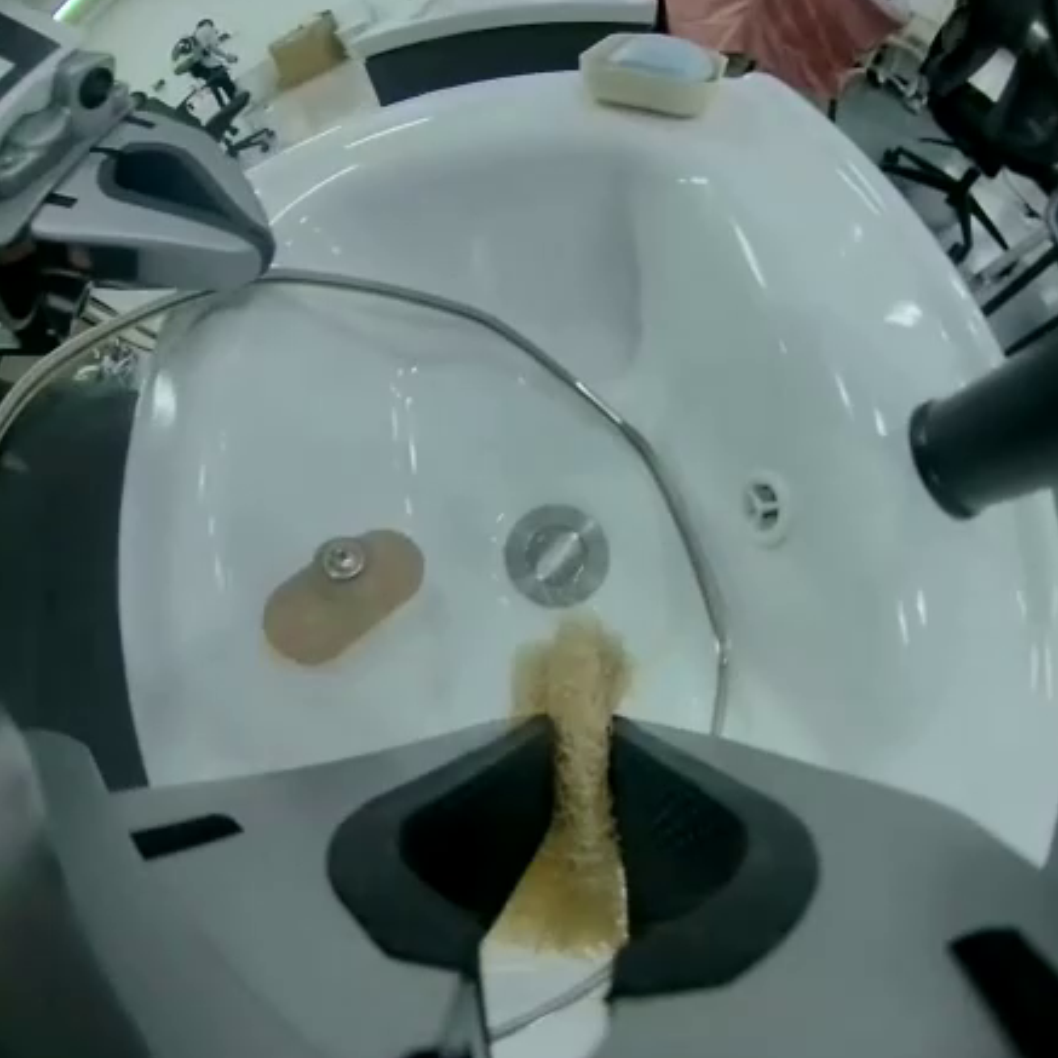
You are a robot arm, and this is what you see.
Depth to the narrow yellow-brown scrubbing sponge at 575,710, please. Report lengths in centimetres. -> Estimated at 10.4 centimetres.
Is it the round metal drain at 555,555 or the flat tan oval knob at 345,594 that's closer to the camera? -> The flat tan oval knob is the nearer one.
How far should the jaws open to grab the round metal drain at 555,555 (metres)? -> That'd be about 0.060 metres.
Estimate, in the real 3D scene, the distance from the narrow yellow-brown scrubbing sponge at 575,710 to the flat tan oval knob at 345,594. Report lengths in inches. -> About 3.6 inches apart.
